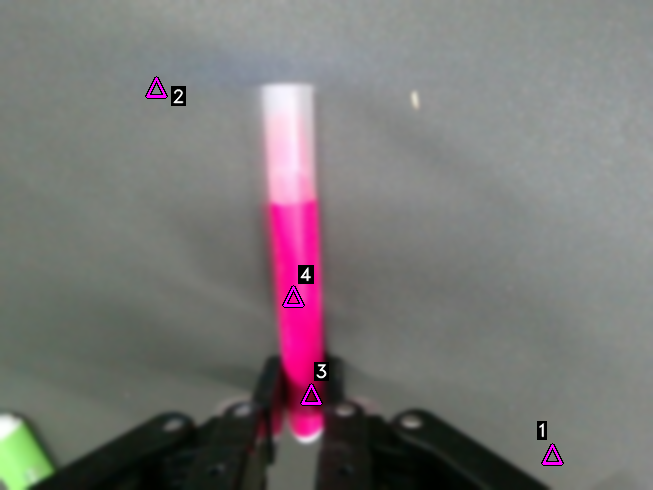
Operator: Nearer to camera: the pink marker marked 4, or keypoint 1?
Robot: the pink marker marked 4
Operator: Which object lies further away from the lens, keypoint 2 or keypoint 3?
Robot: keypoint 3
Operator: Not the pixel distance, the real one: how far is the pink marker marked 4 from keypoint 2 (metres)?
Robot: 0.082 m
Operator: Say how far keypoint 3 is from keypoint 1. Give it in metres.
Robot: 0.110 m
